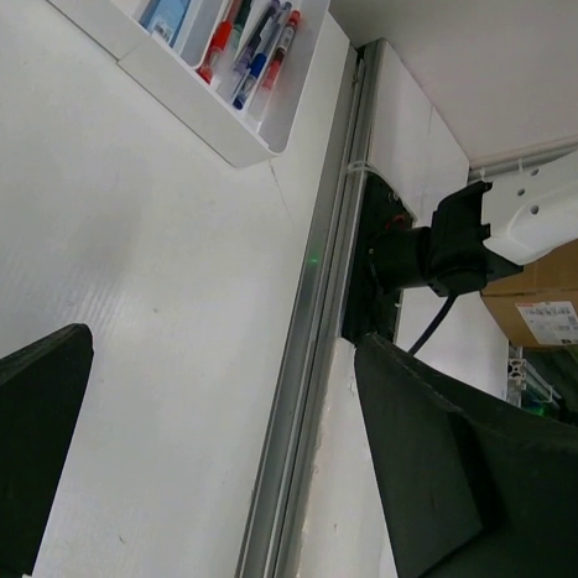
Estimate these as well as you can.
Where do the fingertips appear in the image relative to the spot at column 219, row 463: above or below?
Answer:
Above
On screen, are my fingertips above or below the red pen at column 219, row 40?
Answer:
Below
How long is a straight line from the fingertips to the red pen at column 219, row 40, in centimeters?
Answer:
Approximately 32.5 cm
